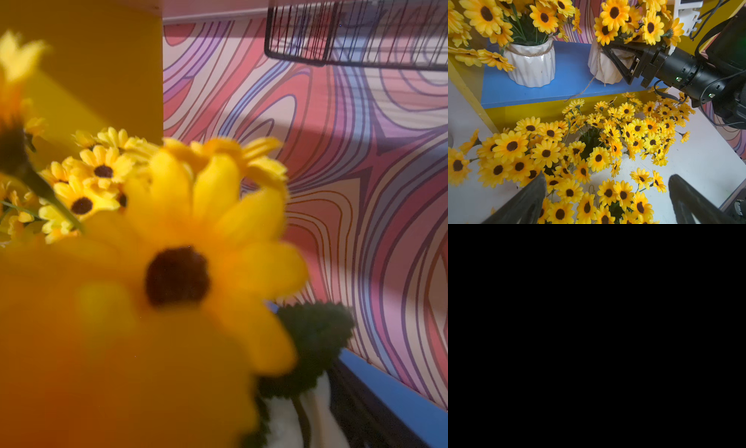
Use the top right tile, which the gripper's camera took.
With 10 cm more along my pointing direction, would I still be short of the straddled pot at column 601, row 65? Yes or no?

Yes.

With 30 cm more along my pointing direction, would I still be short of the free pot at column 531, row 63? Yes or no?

No.

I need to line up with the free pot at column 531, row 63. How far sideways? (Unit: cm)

Left: 12.8 cm.

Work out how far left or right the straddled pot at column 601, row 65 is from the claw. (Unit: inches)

Left: 0.4 in.

